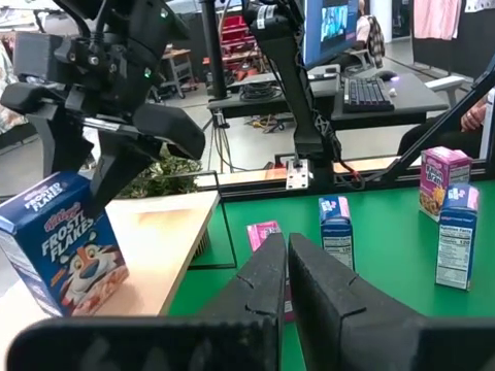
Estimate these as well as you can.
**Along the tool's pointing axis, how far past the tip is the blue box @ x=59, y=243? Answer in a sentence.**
In the pointing direction, the distance still to close between the jaws and the blue box @ x=59, y=243 is 13.4 cm.

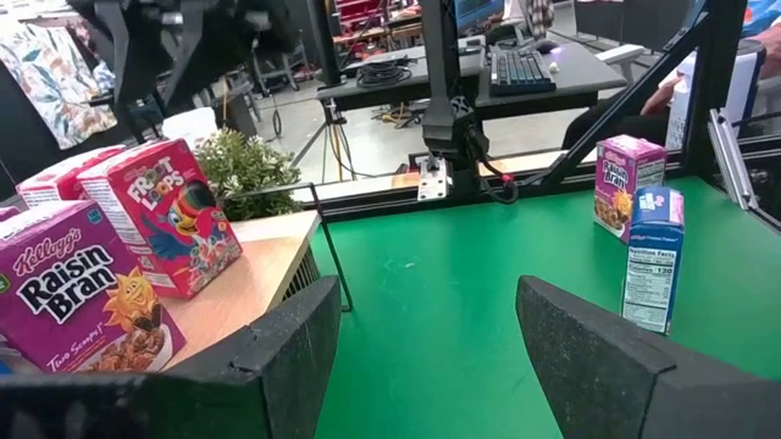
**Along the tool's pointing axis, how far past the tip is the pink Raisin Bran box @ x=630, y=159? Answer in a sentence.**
In the pointing direction, the distance still to close between the jaws and the pink Raisin Bran box @ x=630, y=159 is 36.1 cm.

